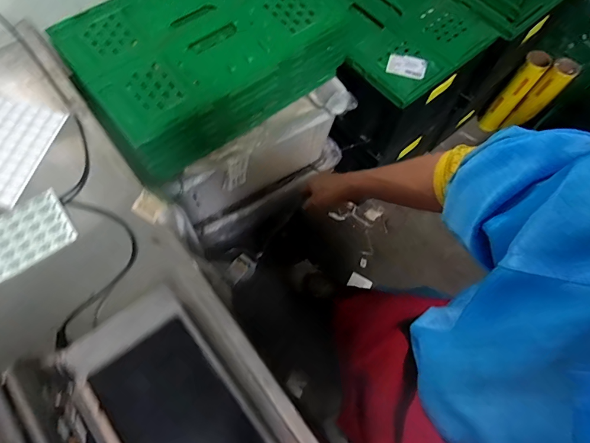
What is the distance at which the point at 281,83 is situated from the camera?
0.86 meters

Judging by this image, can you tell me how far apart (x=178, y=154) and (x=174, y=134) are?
6.8cm

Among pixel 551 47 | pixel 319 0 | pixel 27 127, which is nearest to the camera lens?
pixel 27 127

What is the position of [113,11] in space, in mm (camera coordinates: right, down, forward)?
(-420, -484, 846)

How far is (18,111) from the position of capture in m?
0.71

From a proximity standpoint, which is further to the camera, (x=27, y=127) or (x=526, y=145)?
(x=27, y=127)

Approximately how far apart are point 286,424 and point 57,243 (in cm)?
47.1

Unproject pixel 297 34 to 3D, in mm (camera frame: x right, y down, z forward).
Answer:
(4, -434, 866)

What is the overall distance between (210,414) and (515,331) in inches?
14.77

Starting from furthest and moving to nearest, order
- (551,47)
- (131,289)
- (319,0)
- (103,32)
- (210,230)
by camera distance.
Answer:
(551,47)
(210,230)
(319,0)
(103,32)
(131,289)

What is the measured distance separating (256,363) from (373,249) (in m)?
1.00

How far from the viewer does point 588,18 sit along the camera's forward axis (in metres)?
1.27

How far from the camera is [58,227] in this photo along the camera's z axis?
62.3 centimetres

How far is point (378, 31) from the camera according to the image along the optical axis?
1.07 meters

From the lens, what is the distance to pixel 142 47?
80.8 cm

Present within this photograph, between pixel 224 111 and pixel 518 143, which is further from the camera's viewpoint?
pixel 224 111

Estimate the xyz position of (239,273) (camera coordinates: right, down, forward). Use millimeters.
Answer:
(-196, 180, 1296)

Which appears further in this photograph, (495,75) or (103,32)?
(495,75)

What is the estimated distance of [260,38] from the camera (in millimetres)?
849

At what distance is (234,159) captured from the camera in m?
0.91

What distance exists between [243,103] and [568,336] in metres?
0.78

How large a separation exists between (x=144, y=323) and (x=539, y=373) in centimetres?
43.9

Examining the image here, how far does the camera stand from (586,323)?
0.18 meters
